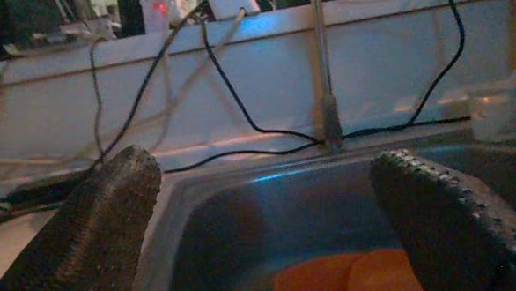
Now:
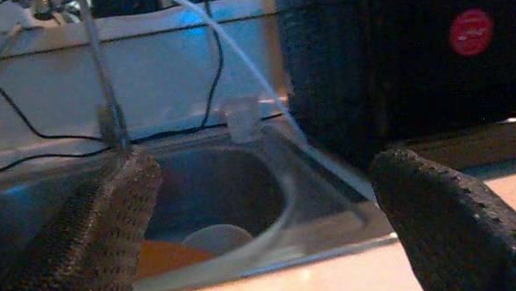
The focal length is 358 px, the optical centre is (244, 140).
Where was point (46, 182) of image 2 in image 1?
[265, 180]
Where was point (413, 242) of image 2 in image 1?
on the gripper
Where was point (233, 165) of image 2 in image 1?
[487, 167]
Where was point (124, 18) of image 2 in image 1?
[347, 2]
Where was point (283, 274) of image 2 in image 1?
out of view
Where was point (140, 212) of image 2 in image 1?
on the gripper
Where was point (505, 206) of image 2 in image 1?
on the gripper
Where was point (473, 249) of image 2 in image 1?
on the gripper
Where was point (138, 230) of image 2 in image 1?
on the gripper
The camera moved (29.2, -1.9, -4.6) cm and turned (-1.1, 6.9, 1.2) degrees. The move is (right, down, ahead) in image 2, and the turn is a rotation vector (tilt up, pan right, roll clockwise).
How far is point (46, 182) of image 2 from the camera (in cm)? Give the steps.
Match in image 1: (265, 180)
Lens distortion: small
Without the rotation = (265, 180) rotated by (1.1, -6.9, -1.2) degrees = (223, 173)
Parallax in x = 223 - 46 = 177 px
Pixels from centre = 223 - 244 = -21 px
Depth = (focal length * move right - pixels from centre * move ahead) / parallax = (358 * 29.2 - (-21) * (-4.6)) / 177 = (10453.6 - 96.6) / 177 = 10357 / 177 = 58.5 cm
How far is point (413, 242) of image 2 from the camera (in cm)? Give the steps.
Match in image 1: it moves with the camera, so can't triangulate
Estimated depth: about 8.4 cm
